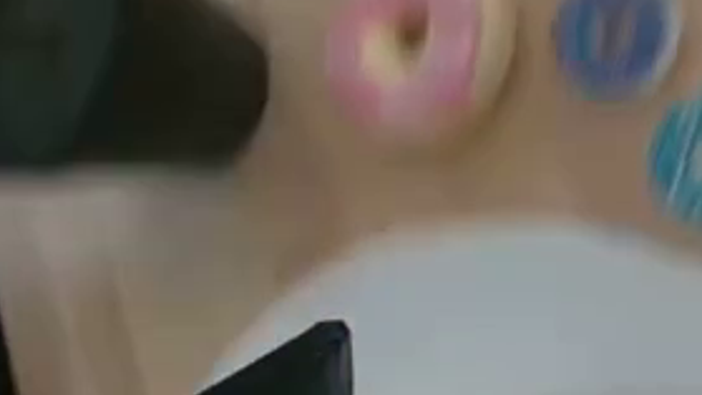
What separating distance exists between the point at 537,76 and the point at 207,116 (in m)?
0.146

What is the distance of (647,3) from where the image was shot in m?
0.275

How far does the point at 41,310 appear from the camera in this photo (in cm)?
48.2

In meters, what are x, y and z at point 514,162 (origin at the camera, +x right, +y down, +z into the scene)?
(0.064, -0.014, 0.311)

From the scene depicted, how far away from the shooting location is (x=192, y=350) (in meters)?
0.405

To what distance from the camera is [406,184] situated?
341mm

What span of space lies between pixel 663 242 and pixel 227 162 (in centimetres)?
21.5

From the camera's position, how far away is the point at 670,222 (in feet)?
0.878

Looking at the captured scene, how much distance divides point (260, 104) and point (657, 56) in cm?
19.2

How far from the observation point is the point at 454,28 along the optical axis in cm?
30.4

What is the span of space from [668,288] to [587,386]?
1.75 inches

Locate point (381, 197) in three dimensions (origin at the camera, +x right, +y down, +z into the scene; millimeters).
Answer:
(14, 0, 349)

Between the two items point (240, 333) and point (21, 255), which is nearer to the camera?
point (240, 333)

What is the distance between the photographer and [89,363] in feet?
1.476

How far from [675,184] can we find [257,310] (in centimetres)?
20.2

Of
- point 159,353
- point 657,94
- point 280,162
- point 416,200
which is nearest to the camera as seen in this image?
point 657,94

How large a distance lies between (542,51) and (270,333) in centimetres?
17.0

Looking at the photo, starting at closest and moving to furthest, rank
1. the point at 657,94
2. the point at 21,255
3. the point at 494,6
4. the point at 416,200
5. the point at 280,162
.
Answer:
the point at 657,94
the point at 494,6
the point at 416,200
the point at 280,162
the point at 21,255

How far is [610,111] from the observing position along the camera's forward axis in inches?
11.36

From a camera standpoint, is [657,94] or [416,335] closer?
[657,94]

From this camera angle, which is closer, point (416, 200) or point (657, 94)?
point (657, 94)

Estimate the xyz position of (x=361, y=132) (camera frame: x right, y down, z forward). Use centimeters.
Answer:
(0.6, -2.8, 36.1)

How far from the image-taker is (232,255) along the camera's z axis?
39.8 cm
